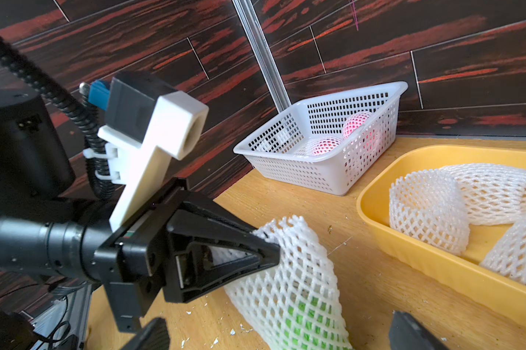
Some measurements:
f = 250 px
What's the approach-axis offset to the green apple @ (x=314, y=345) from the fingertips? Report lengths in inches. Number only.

2.6

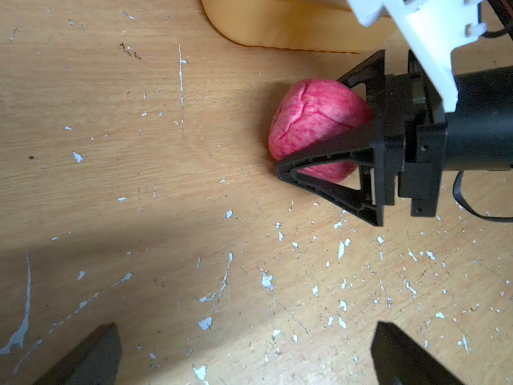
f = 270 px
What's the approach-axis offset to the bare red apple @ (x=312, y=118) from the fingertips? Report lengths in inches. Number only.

4.6

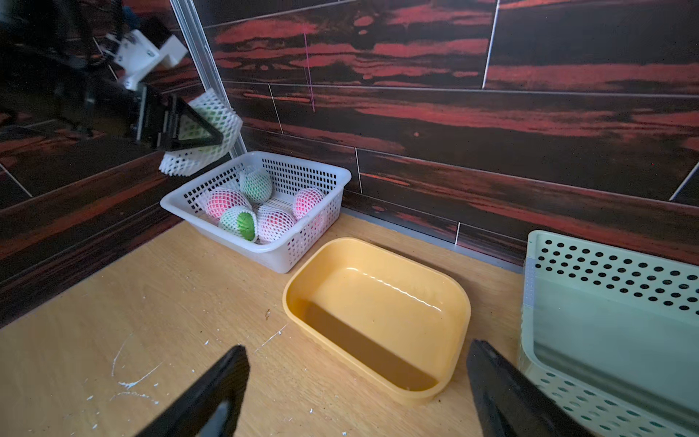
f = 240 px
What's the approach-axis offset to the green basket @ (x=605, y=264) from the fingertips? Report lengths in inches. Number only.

8.7

